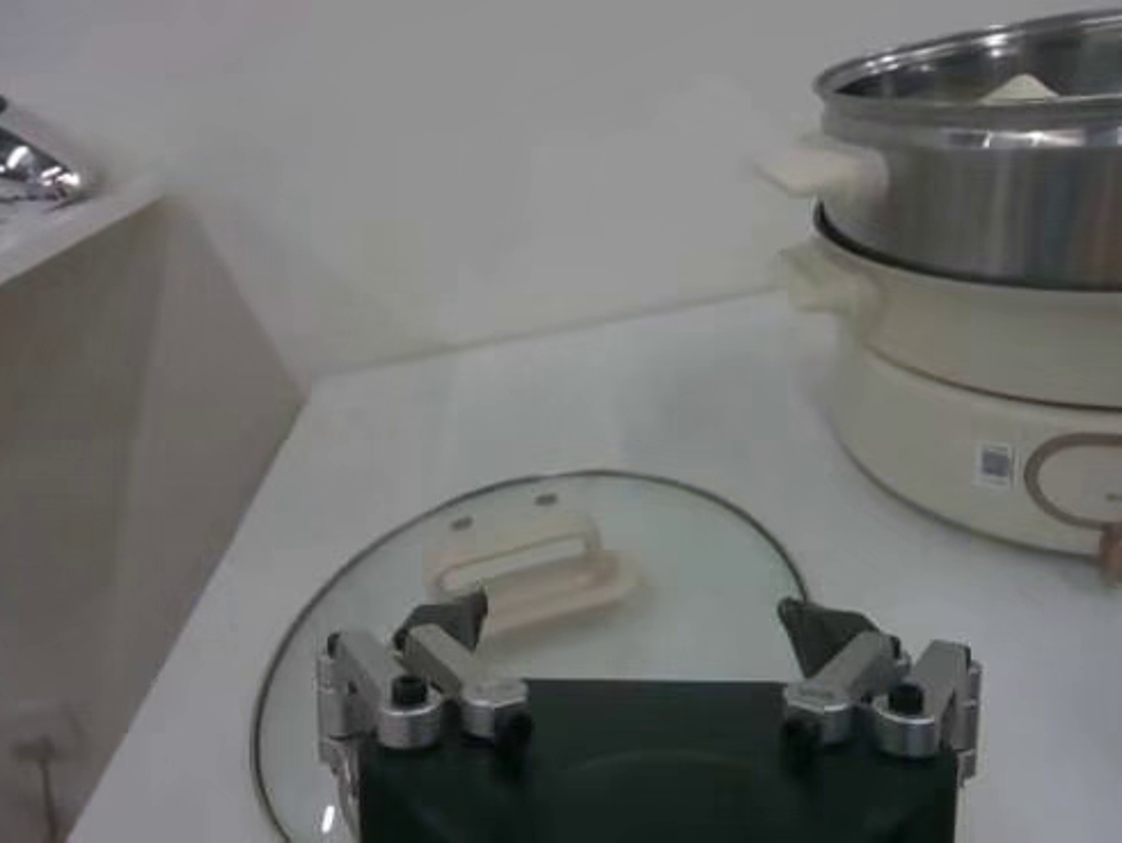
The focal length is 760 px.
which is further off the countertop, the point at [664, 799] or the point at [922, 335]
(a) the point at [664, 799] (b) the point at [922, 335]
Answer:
a
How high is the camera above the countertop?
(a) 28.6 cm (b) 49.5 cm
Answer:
a
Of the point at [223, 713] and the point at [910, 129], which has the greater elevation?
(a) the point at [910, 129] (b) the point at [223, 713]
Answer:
a
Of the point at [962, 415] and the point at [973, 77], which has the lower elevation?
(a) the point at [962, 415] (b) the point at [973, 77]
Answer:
a
